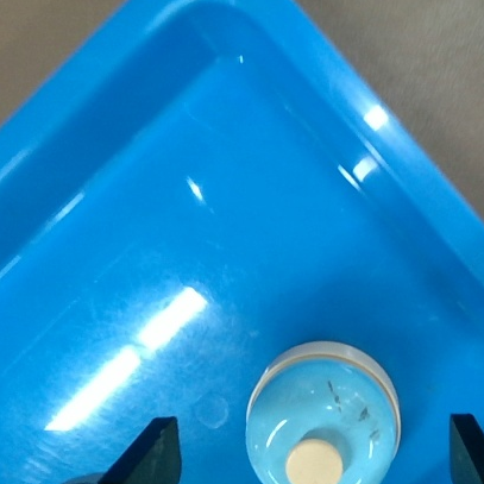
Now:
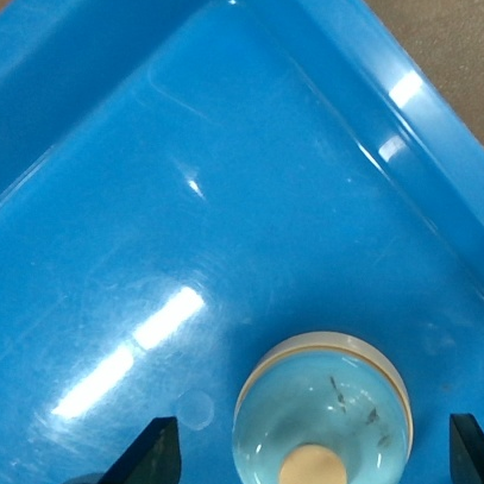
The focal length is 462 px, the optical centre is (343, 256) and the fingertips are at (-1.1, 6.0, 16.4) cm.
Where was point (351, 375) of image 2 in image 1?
[346, 379]
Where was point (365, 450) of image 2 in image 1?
[358, 442]
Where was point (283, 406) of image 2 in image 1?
[289, 406]
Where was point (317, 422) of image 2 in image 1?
[317, 419]
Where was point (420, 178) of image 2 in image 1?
[394, 201]
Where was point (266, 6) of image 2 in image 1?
[265, 61]
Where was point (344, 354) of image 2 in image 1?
[340, 362]
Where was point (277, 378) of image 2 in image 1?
[284, 383]
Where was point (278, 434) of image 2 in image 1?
[285, 430]
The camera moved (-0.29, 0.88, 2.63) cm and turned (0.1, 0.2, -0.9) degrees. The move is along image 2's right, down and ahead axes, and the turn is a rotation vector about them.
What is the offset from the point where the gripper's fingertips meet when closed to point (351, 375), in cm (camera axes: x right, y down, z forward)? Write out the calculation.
In image 1: (346, 379)
Lens distortion: small
Corrected for the turn = (346, 379) rotated by (-0.1, -0.2, 0.9) degrees = (342, 380)
Shift in x = 342 - 351 = -9 px, too small to triangulate
Estimated depth ≈ 15.1 cm
Right of the camera = (x - centre x) * depth / focal length = (351 - 343) * 15.1 / 462 = 0.3 cm
Down from the camera = (y - centre y) * depth / focal length = (375 - 256) * 15.1 / 462 = 3.9 cm
Offset = (right, down, depth) - fingertips = (0.3, 3.9, 15.1) - (-1.1, 6.0, 16.4) = (1.4, -2.1, -1.3) cm
Would closing now pinch that exact spot? no
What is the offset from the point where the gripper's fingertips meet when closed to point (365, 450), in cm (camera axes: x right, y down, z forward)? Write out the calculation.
In image 1: (358, 442)
Lens distortion: small, but there's too little parallax to triangulate reliably
Estimated depth ≈ 14.5 cm
Right of the camera = (x - centre x) * depth / focal length = (365 - 343) * 14.5 / 462 = 0.7 cm
Down from the camera = (y - centre y) * depth / focal length = (450 - 256) * 14.5 / 462 = 6.1 cm
Offset = (right, down, depth) - fingertips = (0.7, 6.1, 14.5) - (-1.1, 6.0, 16.4) = (1.8, 0.1, -1.9) cm
Would closing now pinch that exact spot? yes
